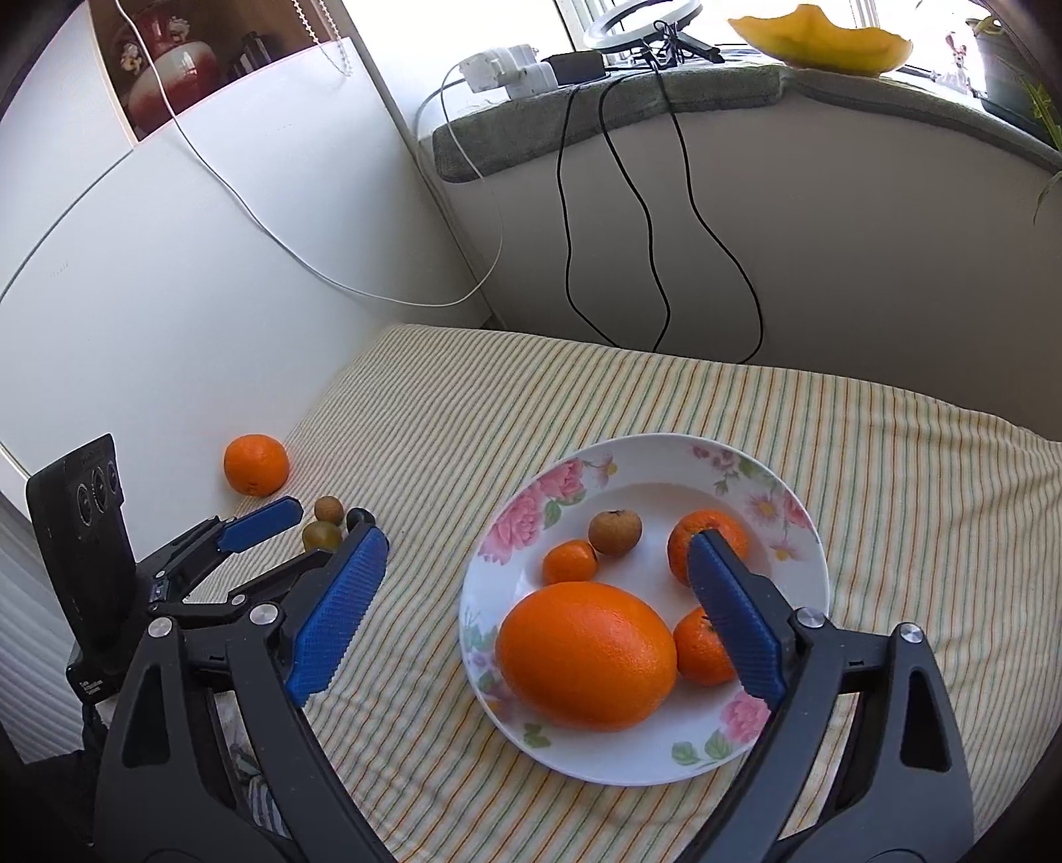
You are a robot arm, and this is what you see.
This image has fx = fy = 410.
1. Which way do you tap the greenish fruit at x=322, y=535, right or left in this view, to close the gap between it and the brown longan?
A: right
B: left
A
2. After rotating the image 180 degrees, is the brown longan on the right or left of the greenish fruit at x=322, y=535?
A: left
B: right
A
